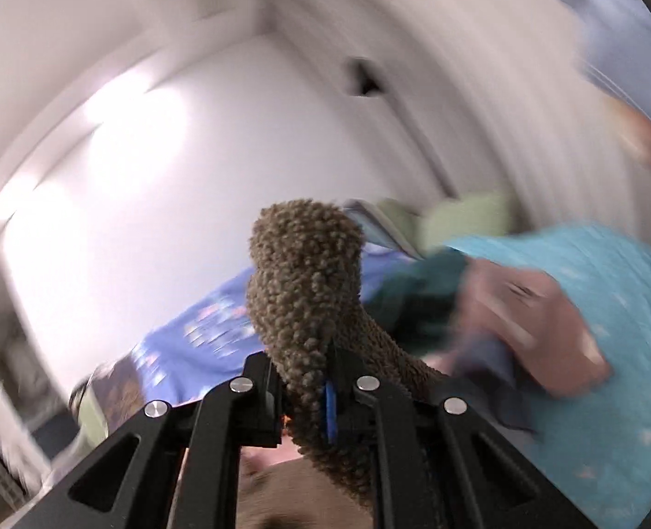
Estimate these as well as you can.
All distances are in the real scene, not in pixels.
- the point at [142, 281] to the point at [325, 169] straight line: 1.26 m
- camera depth of the point at [325, 169]: 1.60 m
- depth reading for the point at [142, 281]: 1.42 m
- distance camera to the point at [380, 45]: 0.91 m
- depth separation the point at [415, 135] to the point at [119, 239]: 0.24 m
